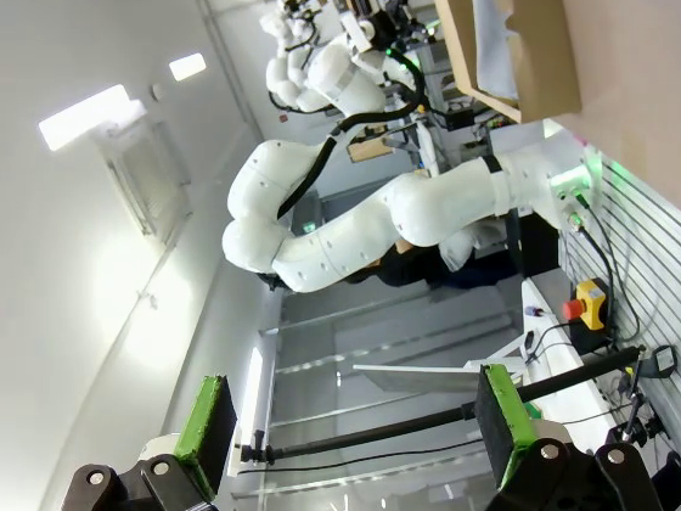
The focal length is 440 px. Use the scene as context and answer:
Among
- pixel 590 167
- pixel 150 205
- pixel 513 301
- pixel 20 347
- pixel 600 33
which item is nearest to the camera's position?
pixel 600 33

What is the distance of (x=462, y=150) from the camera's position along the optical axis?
96.54 inches

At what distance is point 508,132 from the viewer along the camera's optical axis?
2.252m

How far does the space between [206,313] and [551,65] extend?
306.8cm

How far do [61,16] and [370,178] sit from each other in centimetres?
358.2

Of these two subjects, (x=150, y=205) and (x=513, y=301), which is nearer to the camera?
(x=150, y=205)

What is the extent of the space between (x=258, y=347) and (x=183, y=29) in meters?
3.320

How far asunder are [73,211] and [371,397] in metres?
2.471

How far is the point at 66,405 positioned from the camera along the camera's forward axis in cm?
165.0

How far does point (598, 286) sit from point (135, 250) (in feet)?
8.177

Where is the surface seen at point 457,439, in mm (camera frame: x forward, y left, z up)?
(2706, -787, -1224)

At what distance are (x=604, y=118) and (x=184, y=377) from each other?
2715 mm

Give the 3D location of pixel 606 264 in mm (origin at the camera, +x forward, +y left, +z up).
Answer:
(713, -489, -14)

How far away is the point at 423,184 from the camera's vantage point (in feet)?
2.519

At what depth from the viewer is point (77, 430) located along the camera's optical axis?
1.658 m

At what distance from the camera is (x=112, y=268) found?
89.47 inches

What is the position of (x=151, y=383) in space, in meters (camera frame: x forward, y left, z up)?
(2.298, 1.080, -0.730)

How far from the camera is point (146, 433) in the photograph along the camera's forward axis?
2.117 m

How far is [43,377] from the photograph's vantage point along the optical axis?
5.151ft

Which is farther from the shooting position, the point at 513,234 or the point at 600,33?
the point at 513,234

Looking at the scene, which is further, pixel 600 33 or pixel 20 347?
pixel 20 347

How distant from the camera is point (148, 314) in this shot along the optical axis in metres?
2.477

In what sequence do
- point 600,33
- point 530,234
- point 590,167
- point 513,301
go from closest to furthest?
point 600,33, point 590,167, point 530,234, point 513,301
